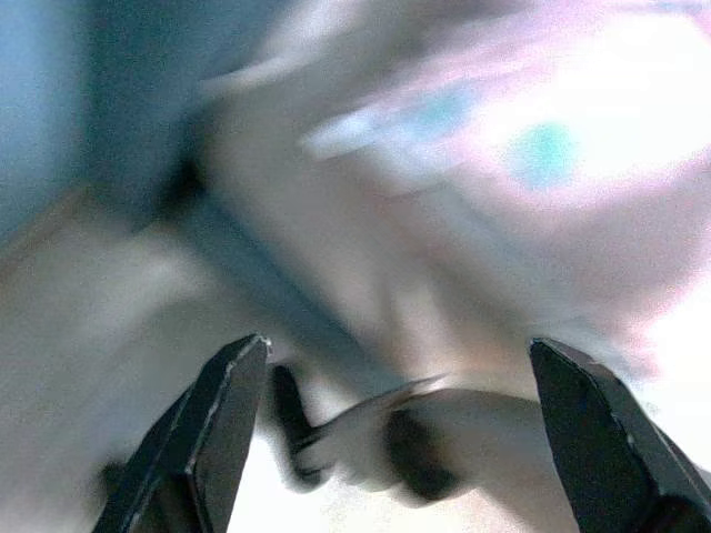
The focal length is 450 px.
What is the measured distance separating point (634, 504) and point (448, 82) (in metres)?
0.241

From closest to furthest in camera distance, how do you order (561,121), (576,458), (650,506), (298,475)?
1. (650,506)
2. (576,458)
3. (561,121)
4. (298,475)

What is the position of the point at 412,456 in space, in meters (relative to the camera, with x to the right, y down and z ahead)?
(0.043, 0.153, 0.360)

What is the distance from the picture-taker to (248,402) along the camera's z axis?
97mm

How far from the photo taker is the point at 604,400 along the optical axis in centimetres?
8.1

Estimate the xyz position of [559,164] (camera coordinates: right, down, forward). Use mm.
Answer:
(118, -59, 266)

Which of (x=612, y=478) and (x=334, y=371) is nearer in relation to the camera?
(x=612, y=478)

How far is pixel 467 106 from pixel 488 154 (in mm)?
31

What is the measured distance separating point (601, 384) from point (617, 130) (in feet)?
0.737

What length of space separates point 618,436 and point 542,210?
0.728ft

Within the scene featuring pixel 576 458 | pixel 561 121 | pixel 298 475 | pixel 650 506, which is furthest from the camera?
pixel 298 475

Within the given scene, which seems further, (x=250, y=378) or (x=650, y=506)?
(x=250, y=378)

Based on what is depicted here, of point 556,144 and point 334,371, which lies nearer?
point 556,144

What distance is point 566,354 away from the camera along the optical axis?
0.315 feet

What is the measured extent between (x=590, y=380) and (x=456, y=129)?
0.211 m

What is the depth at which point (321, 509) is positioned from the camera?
678 mm

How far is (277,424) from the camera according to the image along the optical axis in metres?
0.648

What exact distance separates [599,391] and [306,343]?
684mm

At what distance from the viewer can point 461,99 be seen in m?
0.263

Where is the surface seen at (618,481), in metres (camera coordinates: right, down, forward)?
(0.043, 0.036, 0.074)

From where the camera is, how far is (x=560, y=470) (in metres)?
0.094

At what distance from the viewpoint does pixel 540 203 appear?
275mm

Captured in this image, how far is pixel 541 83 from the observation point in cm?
25.5
